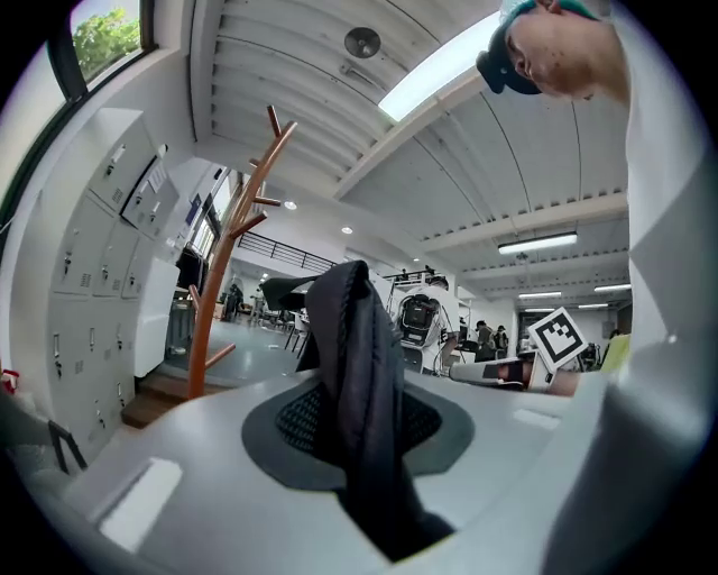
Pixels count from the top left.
Which is at a greater distance from the camera, the surface at column 442, row 147 or the surface at column 397, row 291?
The surface at column 397, row 291

Which lies at a shorter distance from the camera: the surface at column 244, row 341 or the surface at column 311, row 163?
The surface at column 311, row 163

How far does the camera sit from the surface at column 467, row 163?
137 cm

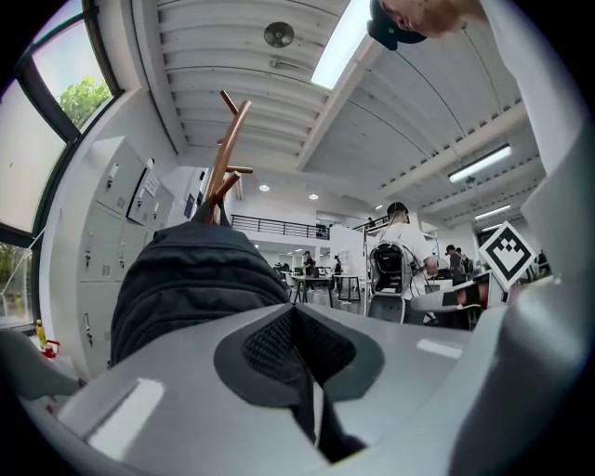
Which is at a greater distance from the camera, the surface at column 197, row 122 or the surface at column 195, row 193?
The surface at column 195, row 193

Which lies at a shorter distance from the camera: the surface at column 367, row 157 or the surface at column 297, row 108?
The surface at column 297, row 108

How far does the camera sit from the surface at column 414, row 177?
200 cm

